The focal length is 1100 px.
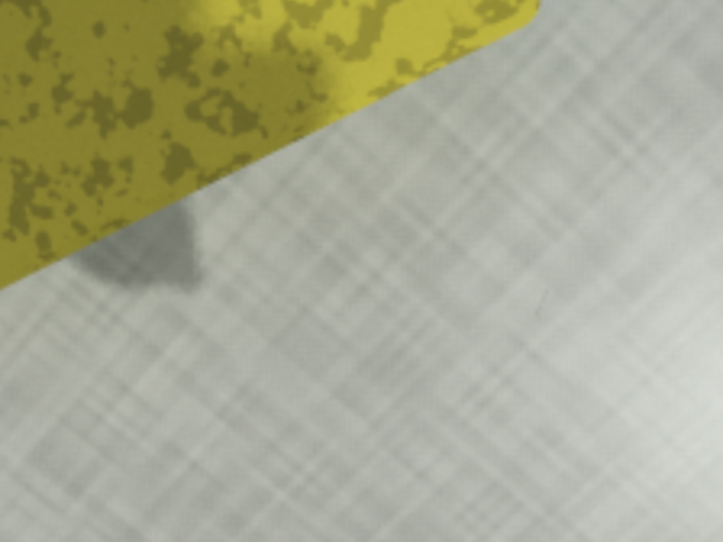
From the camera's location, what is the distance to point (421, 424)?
17.8cm

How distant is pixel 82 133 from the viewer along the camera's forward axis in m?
0.13

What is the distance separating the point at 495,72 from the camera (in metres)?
0.16

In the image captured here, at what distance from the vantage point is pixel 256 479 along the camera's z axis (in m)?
0.18

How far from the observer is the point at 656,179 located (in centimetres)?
16.7

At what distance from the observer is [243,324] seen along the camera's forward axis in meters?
0.17
